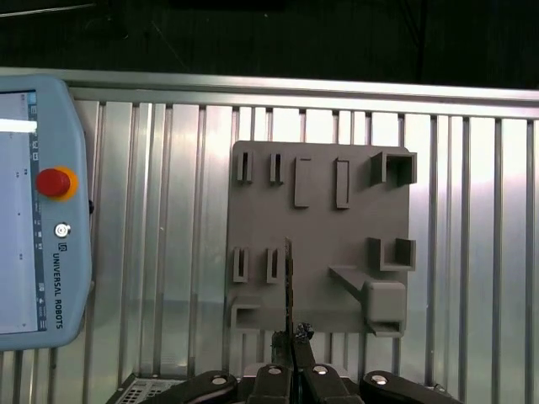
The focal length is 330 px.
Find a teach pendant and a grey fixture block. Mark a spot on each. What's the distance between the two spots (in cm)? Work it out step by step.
Teach pendant: pixel (34, 210), depth: about 35.3 cm
Grey fixture block: pixel (337, 244), depth: about 38.4 cm
Gap in the image plane: about 33.3 cm
Depth gap = 38.4 - 35.3 = 3.1 cm
Straight-line distance = sqrt(gap in the image plane^2 + depth gap^2) = sqrt(33.3^2 + 3.1^2) = 33.4 cm
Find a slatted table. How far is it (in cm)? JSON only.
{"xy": [472, 252], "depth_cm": 39.2}
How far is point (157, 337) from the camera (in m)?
0.383
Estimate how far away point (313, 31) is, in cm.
119.4
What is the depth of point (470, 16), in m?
1.220
